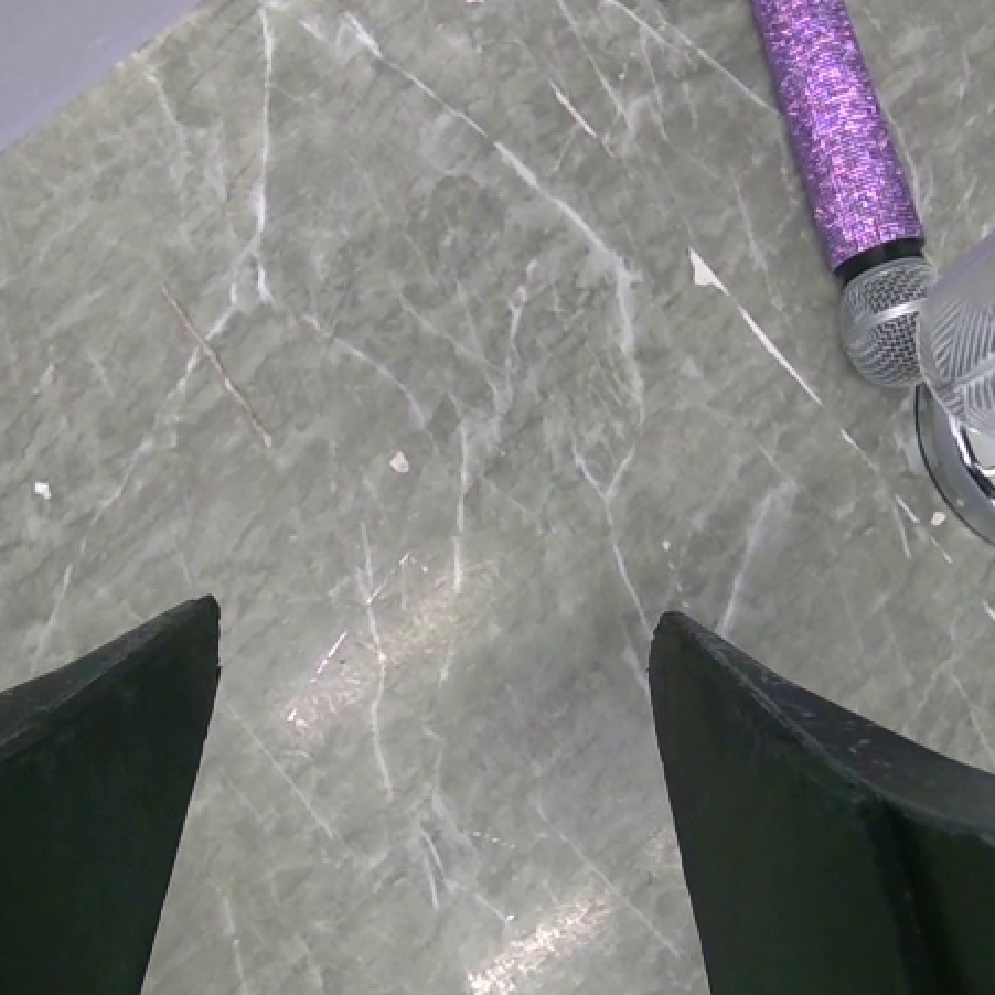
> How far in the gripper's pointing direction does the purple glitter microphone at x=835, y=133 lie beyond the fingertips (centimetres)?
31 cm
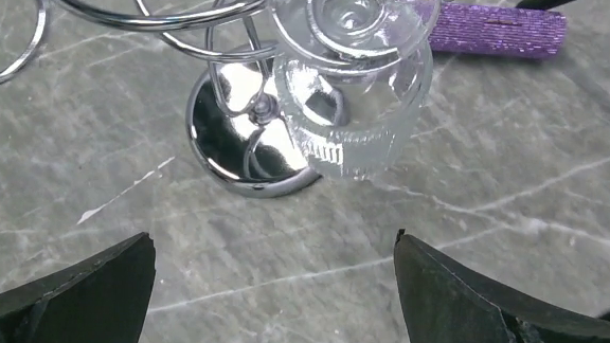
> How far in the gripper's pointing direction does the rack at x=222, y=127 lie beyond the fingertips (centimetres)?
20 cm
